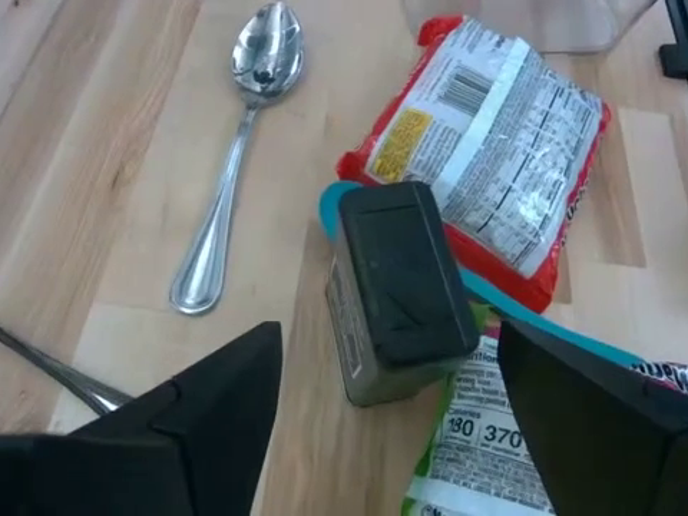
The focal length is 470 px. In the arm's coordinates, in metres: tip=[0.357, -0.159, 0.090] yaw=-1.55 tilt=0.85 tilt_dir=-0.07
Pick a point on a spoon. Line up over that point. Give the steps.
Spoon: at (268, 55)
Going straight down, the gripper lands at: (385, 366)
Offset right in the image ≈ -0.050 m
Offset up in the image ≈ 0.182 m
Image right, in the arm's axes = (cos(yaw), sin(yaw)) = (cos(-1.55), sin(-1.55)) = (0.021, -1.000)
Image up, in the arm's axes = (-sin(yaw), cos(yaw)) = (1.000, 0.021)
Move = offset right × image right + offset up × image up = -0.050 × (0.021, -1.000) + 0.182 × (1.000, 0.021) = (0.181, 0.054) m
Target = tip + move = (0.357, -0.159) + (0.181, 0.054) = (0.538, -0.105) m
Length of the move = √(0.181² + 0.054²) = 0.189 m
Already lined up (within 0.02 m)? 0.189 ≥ 0.02, so no
